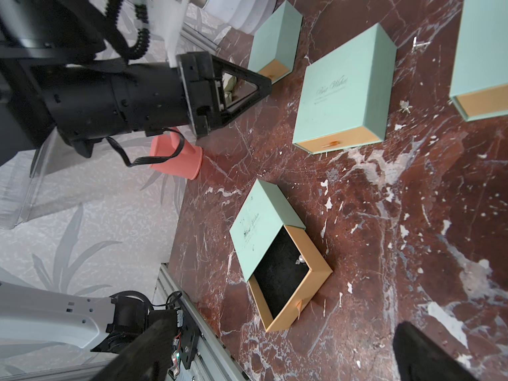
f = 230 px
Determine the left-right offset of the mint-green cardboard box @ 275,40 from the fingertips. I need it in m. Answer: left 0.011 m
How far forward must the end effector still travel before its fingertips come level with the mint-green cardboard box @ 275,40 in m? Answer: 0.348 m
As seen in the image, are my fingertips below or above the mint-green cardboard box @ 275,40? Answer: below
